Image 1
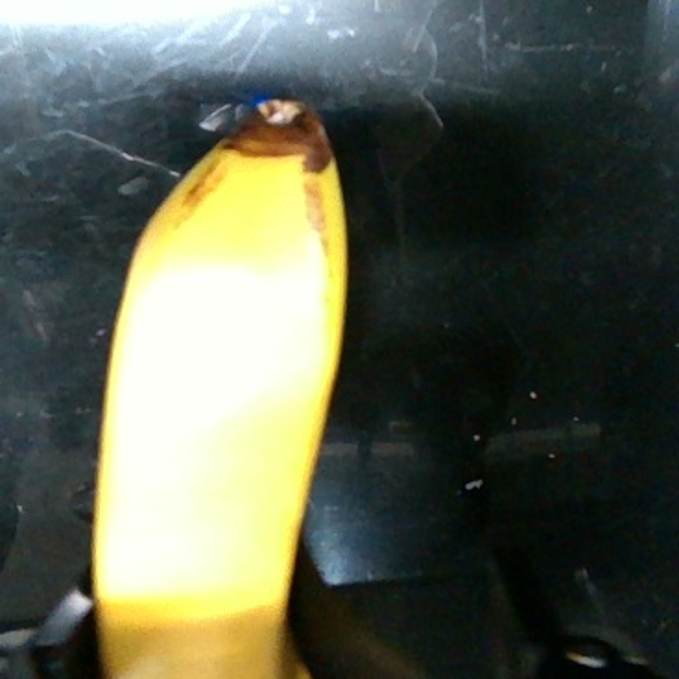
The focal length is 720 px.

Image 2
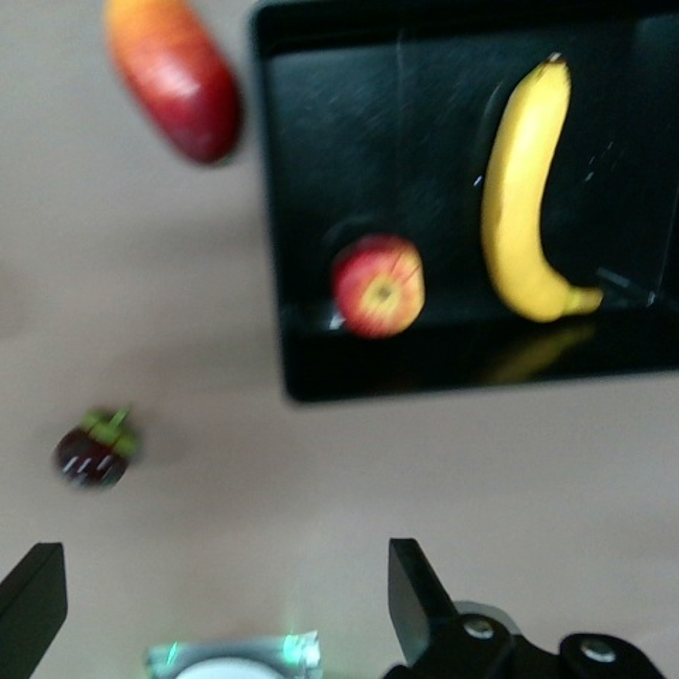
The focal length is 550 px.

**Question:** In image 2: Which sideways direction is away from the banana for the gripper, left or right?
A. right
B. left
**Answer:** B.

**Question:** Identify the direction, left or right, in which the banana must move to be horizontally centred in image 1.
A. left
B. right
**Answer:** B.

